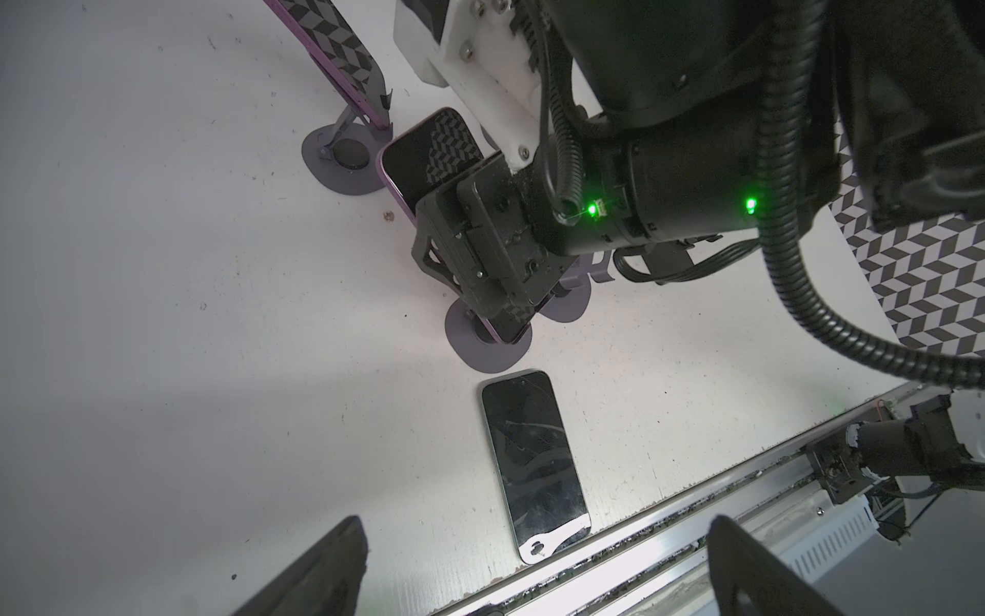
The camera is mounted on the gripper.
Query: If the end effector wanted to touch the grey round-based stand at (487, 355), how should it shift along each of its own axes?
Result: 33 mm left; 85 mm down; 226 mm forward
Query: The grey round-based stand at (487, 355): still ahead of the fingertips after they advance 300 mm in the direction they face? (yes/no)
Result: No
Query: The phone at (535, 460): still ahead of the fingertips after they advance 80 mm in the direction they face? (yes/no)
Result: Yes
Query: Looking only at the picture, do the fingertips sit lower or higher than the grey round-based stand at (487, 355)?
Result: Lower
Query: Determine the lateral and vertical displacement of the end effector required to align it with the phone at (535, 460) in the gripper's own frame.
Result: 11 mm right; 152 mm down
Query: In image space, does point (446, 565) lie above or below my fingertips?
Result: Below
